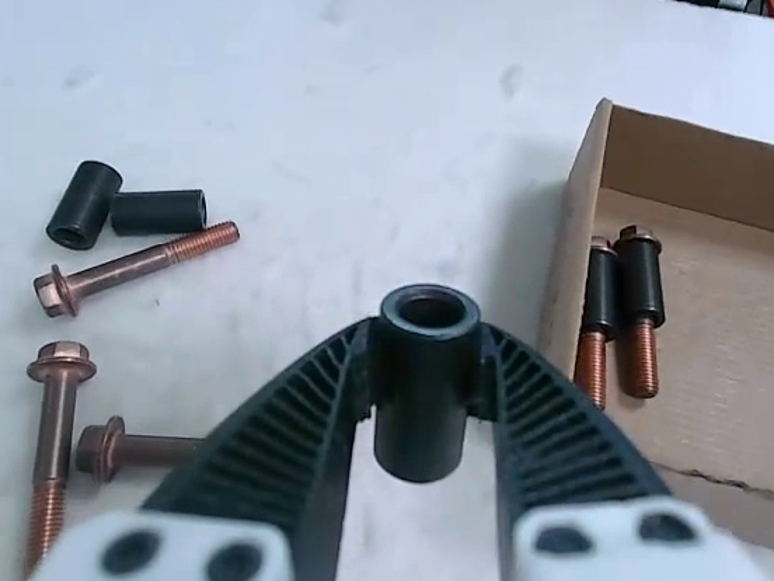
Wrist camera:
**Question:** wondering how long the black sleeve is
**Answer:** ~4.2 centimeters

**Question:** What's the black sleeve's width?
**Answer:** ~2.1 centimeters

